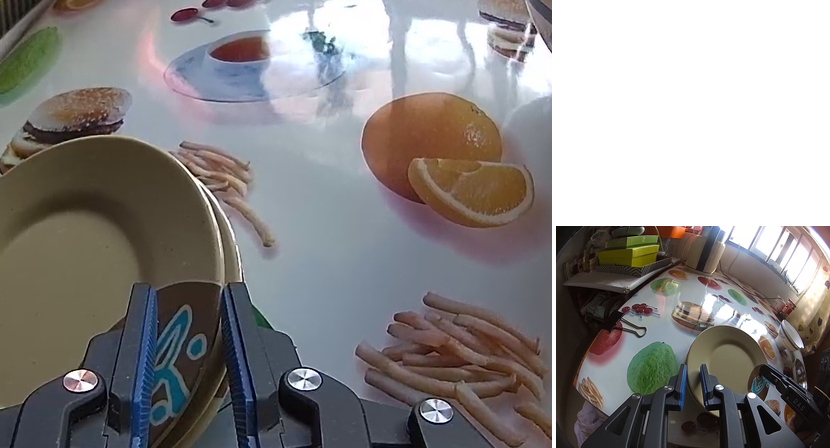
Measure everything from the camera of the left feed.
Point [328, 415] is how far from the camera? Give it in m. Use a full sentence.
The distance between the lens and point [328, 415] is 0.073 metres.

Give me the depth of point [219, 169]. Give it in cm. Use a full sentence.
Point [219, 169] sits 19.6 centimetres from the camera.

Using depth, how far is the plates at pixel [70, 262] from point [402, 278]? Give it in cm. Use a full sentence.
The actual distance between the plates at pixel [70, 262] and point [402, 278] is close to 12.3 centimetres.

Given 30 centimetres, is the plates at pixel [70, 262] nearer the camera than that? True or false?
True

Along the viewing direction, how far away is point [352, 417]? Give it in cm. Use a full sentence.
The camera sees point [352, 417] at a depth of 7.3 centimetres.

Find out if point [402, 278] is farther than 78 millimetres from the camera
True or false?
True

